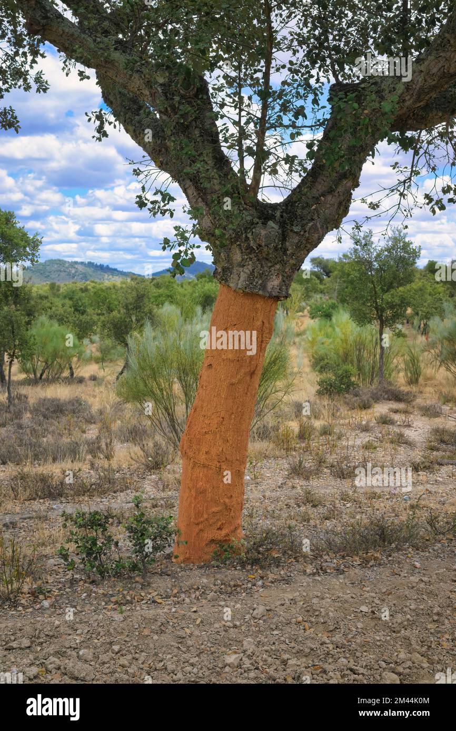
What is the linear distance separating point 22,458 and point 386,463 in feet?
20.2

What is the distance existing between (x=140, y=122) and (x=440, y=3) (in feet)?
9.66

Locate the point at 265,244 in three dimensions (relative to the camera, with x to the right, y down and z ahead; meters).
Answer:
(0.29, -0.94, 4.47)

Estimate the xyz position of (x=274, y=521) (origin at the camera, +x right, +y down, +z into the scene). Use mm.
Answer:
(545, 1848, 6812)

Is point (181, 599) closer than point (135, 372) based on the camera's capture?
Yes

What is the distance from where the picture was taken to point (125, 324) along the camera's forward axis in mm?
18094

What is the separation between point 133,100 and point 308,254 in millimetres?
2163

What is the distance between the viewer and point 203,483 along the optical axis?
5152mm

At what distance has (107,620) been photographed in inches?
167

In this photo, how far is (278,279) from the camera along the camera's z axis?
4.64 metres

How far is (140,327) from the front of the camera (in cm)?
1784

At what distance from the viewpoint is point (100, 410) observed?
14492 mm

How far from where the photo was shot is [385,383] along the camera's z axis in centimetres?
1703

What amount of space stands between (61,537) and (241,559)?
2.24 meters

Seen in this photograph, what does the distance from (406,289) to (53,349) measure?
39.2ft

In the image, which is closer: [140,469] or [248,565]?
[248,565]

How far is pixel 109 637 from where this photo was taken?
13.1 ft

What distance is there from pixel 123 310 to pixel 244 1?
45.4ft

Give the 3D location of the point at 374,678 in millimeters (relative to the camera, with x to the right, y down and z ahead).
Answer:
(903, 1937, 3555)

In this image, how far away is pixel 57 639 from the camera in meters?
4.00

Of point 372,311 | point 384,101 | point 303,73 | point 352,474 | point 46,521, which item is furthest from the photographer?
point 372,311

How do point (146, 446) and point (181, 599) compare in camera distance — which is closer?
point (181, 599)

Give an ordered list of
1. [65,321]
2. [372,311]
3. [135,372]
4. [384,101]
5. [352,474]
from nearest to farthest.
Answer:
[384,101] < [352,474] < [135,372] < [372,311] < [65,321]
